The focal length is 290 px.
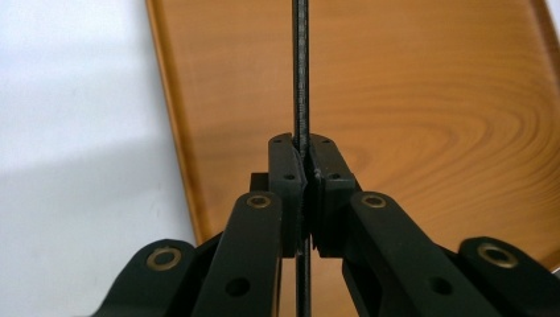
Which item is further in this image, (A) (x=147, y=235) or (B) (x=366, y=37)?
(B) (x=366, y=37)

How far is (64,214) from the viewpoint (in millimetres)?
124

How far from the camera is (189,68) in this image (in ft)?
0.49

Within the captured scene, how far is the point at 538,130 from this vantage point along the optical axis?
269mm

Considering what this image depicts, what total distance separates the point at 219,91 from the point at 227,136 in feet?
0.08

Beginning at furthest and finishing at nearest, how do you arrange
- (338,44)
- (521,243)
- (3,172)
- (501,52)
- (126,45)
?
1. (501,52)
2. (521,243)
3. (338,44)
4. (126,45)
5. (3,172)

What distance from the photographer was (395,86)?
0.21 metres

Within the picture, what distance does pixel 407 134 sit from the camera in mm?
205

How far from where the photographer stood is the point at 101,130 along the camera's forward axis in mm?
134

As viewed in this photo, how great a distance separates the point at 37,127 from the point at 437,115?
24.8cm

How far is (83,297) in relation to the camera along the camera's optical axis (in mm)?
122

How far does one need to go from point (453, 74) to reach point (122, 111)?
0.800 ft

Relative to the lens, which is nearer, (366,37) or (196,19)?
(196,19)

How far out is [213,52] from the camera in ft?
0.52

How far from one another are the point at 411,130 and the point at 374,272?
0.560ft

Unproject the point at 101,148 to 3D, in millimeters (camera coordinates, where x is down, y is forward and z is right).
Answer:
(-5, 133, -83)

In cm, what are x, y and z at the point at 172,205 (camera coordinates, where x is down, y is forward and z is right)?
(2.3, 14.4, -5.4)

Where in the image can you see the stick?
(301,73)
